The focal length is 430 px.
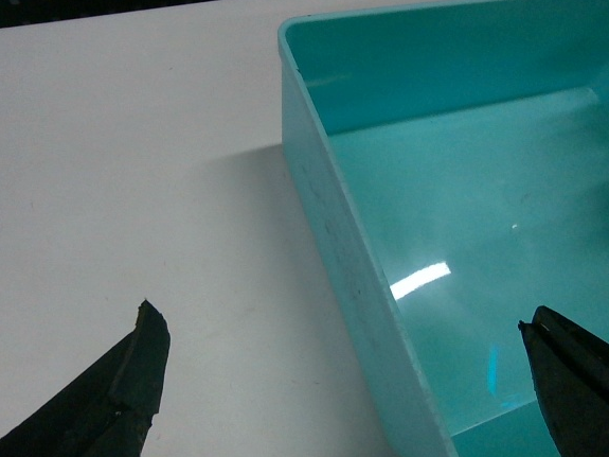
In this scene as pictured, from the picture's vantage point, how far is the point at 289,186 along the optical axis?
29.9cm

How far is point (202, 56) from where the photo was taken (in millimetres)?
337

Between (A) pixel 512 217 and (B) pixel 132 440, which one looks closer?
(B) pixel 132 440

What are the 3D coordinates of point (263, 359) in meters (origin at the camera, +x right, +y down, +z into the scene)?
(-0.024, 0.076, 0.245)

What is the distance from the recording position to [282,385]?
0.792 feet

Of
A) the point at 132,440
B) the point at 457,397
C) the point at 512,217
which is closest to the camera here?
the point at 132,440

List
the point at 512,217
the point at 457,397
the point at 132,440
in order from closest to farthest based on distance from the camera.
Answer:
the point at 132,440 → the point at 457,397 → the point at 512,217

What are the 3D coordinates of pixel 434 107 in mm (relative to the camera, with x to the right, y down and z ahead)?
(102, -95, 334)

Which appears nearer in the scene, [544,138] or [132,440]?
[132,440]

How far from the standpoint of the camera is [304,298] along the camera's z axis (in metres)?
0.264

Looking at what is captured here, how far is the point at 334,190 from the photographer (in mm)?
199

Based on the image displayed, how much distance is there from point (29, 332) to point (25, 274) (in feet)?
0.113

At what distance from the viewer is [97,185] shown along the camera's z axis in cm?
27.7

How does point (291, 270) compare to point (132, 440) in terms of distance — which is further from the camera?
point (291, 270)

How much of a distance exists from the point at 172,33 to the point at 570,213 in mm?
344

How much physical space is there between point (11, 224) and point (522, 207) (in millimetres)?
347

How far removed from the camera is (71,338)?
0.236 m

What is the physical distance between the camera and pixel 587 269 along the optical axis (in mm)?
308

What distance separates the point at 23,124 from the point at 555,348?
0.326m

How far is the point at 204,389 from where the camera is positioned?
235 millimetres

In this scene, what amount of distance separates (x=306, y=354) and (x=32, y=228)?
0.591ft

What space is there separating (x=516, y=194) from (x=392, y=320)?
214mm

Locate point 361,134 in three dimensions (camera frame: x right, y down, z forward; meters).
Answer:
(0.043, -0.071, 0.324)
